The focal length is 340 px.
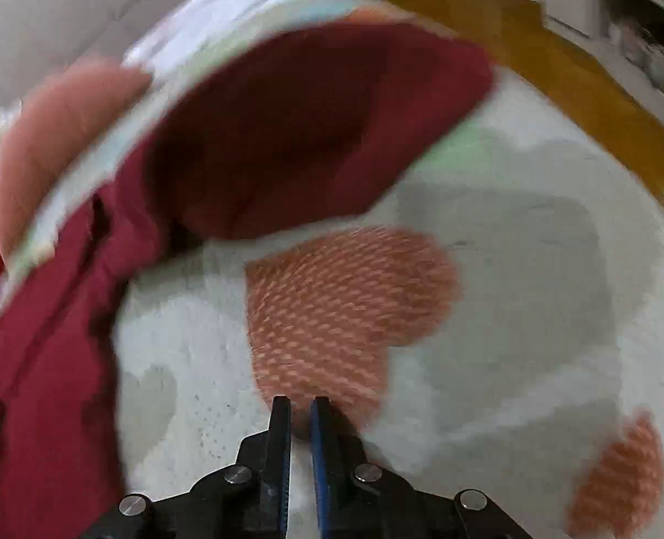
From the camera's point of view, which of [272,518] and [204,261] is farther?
[204,261]

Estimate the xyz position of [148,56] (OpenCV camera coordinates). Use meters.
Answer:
(-0.466, -0.612, 0.692)

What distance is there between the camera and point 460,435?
9.5 centimetres

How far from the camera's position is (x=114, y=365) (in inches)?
6.78

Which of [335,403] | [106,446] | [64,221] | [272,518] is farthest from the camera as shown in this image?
[64,221]

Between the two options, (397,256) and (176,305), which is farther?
(176,305)

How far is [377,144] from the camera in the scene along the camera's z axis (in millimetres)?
158

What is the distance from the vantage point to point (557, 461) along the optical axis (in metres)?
0.078

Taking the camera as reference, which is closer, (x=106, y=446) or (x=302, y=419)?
(x=302, y=419)

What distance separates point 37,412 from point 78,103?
466 mm

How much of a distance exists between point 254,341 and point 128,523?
0.320 feet

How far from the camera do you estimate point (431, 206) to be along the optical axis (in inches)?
5.53

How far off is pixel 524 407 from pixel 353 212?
4.25 inches

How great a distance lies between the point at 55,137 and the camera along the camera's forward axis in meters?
0.376

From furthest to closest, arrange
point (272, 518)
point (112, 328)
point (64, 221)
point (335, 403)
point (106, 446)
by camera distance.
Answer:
1. point (64, 221)
2. point (112, 328)
3. point (106, 446)
4. point (335, 403)
5. point (272, 518)

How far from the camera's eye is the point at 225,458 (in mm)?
119

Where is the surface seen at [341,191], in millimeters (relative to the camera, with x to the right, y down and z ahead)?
(5, -37, 158)

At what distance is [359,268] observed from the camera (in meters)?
0.138

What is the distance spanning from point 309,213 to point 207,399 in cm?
9.9

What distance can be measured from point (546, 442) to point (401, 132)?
146 millimetres

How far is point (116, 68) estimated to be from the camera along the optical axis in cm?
39.5

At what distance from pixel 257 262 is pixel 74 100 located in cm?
50.5

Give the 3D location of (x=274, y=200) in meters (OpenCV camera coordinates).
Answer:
(-0.029, -0.036, 0.169)
